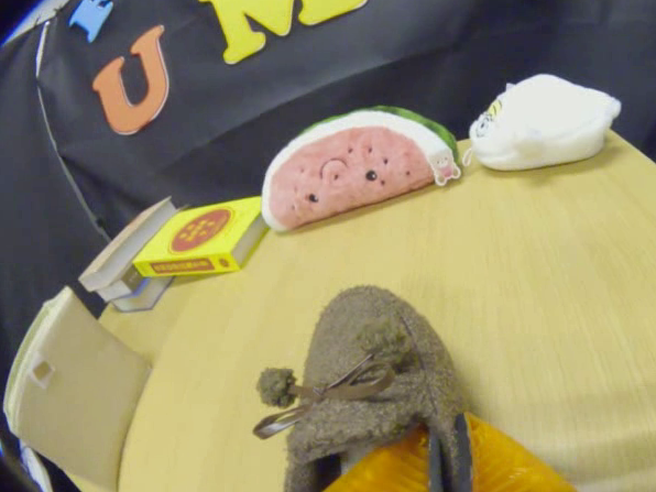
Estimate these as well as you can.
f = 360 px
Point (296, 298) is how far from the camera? 16.3 inches
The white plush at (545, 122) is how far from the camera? 13.1 inches
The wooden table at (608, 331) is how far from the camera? 7.2 inches
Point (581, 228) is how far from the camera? 10.8 inches
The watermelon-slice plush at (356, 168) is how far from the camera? 18.7 inches
